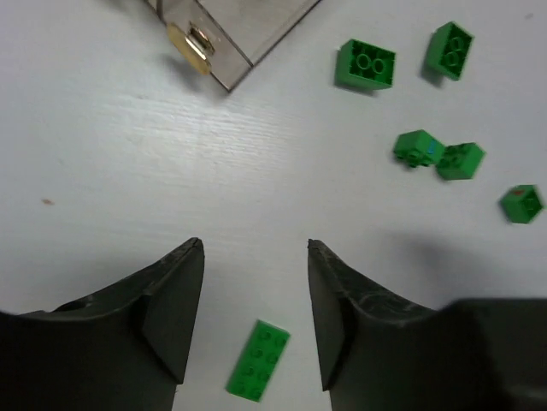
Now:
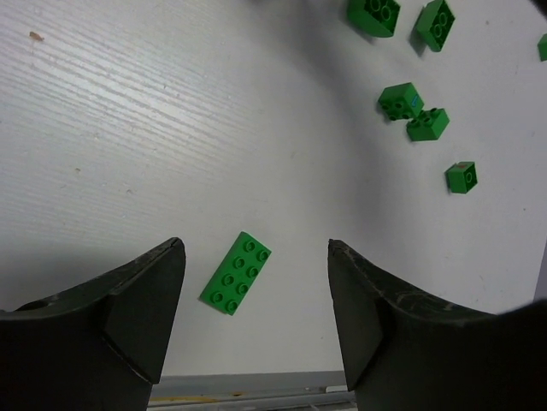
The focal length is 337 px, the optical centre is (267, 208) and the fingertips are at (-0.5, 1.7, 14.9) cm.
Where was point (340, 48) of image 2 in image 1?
[335, 111]
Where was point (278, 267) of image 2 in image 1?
[300, 344]
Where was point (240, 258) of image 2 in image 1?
[258, 348]
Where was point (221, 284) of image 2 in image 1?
[244, 375]
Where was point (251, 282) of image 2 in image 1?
[272, 368]
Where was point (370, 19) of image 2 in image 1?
[360, 79]
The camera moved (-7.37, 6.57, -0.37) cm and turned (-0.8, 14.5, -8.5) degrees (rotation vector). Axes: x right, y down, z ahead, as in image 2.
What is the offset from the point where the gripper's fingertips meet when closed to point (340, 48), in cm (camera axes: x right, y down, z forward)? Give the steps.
Match in image 1: (335, 111)
Lens distortion: small
Corrected for the turn = (335, 111) rotated by (0.8, -14.5, 8.5) degrees = (263, 113)
Disparity in x = 263 − 340 = -77 px
Pixels from centre = 263 − 267 = -4 px
Depth = (focal length × move right − pixels from centre × move ahead) ÷ disparity = (337 × (-7.37) − (-4) × (-0.37)) ÷ (-77) = (-2483.69 − 1.48) ÷ (-77) = -2485.17 ÷ (-77) = 32.3 cm
Right of the camera ≈ 7.1 cm
Down from the camera ≈ -15.5 cm
From the fingertips = (right, down, depth) − fingertips = (7.1, -15.5, 32.3) − (-0.5, 1.7, 14.9) = (7.6, -17.2, 17.4) cm
Between the fingers? no
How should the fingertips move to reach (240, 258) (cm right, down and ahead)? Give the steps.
Match in image 1: (258, 348)
Lens distortion: small
Corrected for the turn = (258, 348) rotated by (0.8, -14.5, 8.5) degrees = (149, 340)
Disparity in x = 149 − 240 = -91 px
Pixels from centre = 149 − 267 = -118 px
Depth = (focal length × move right − pixels from centre × move ahead) ÷ disparity = (337 × (-7.37) − (-118) × (-0.37)) ÷ (-91) = (-2483.69 − 43.66) ÷ (-91) = -2527.35 ÷ (-91) = 27.8 cm
Right of the camera = (x − centre x) × depth ÷ focal length = (240 − 267) × 27.8 ÷ 337 = -2.2 cm
Down from the camera = (y − centre y) × depth ÷ focal length = (258 − 208) × 27.8 ÷ 337 = 4.1 cm
From the fingertips = (right, down, depth) − fingertips = (-2.2, 4.1, 27.8) − (-0.5, 1.7, 14.9) = (-1.7, 2.4, 12.9) cm
Between the fingers? no
